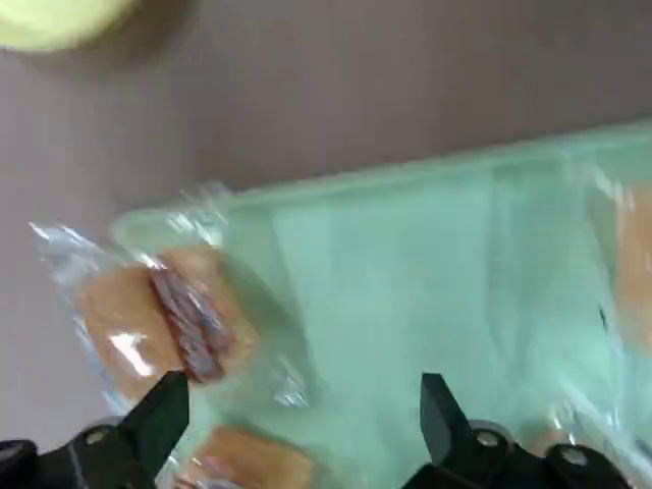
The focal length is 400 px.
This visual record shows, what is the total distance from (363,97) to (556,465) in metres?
0.172

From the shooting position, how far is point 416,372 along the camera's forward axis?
22.4cm

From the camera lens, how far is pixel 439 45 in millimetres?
187

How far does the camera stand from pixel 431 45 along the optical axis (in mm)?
188

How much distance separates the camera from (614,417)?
0.665 feet

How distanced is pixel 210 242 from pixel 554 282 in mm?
190

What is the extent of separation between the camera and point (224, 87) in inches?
8.54

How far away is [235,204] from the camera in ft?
0.750

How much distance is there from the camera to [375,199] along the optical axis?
8.21 inches

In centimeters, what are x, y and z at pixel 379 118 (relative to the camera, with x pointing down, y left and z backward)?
(-6.7, -2.6, -20.1)

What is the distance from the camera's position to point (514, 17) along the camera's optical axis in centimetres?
17.7

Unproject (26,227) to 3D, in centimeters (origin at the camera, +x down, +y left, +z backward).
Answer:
(-1.6, 20.9, -27.3)

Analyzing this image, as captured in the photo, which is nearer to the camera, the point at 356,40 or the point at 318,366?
the point at 356,40

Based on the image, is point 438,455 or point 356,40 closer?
point 438,455

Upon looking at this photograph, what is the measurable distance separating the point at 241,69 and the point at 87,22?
9.0 centimetres

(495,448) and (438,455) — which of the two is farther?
(438,455)

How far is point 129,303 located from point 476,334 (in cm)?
18.4

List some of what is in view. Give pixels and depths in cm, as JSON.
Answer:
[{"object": "corner pack", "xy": [153, 321], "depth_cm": 20.6}]
